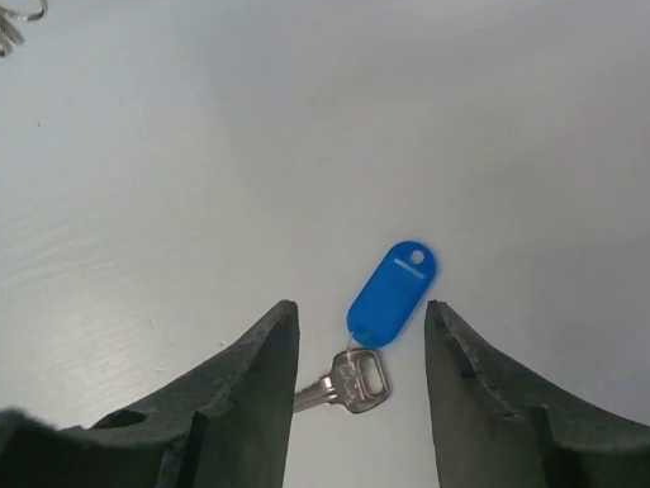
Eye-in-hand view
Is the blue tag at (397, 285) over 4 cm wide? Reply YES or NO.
NO

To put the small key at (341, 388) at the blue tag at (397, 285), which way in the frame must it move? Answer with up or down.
up

